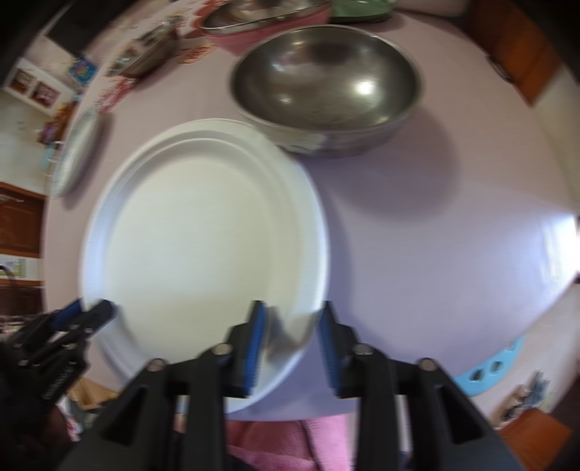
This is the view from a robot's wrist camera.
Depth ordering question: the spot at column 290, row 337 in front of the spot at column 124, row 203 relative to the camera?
yes
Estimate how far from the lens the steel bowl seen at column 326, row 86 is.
The steel bowl seen at column 326, row 86 sits 13.0 cm from the camera.
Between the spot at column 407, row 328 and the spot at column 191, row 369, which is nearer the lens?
Of the spot at column 191, row 369 and the spot at column 407, row 328, the one in front from the camera's view is the spot at column 191, row 369.
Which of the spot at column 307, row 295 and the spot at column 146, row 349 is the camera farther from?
Of the two, the spot at column 307, row 295 and the spot at column 146, row 349, the farther is the spot at column 146, row 349.
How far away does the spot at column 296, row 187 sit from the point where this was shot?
From the lens, the spot at column 296, row 187 is about 12.5 cm away.
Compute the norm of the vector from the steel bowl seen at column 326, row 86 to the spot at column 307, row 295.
The steel bowl seen at column 326, row 86 and the spot at column 307, row 295 are 14.6 cm apart.
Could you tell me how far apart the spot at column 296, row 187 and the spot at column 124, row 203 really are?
The distance of the spot at column 296, row 187 from the spot at column 124, row 203 is about 16.4 cm.
